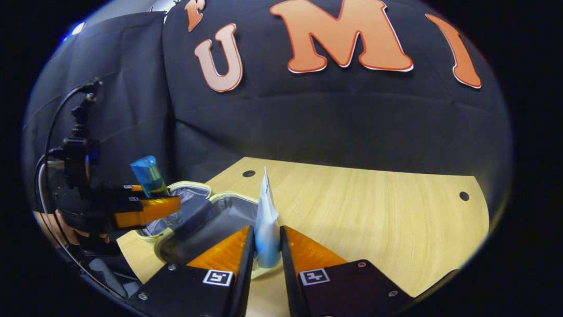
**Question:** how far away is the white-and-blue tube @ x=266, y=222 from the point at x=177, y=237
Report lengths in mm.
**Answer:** 366 millimetres.

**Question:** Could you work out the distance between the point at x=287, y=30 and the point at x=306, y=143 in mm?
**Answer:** 450 millimetres.

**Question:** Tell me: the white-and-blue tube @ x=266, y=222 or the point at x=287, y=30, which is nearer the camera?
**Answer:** The white-and-blue tube @ x=266, y=222.

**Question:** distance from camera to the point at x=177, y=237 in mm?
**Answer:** 321 millimetres.

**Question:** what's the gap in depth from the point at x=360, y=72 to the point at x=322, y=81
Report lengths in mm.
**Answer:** 71 millimetres.

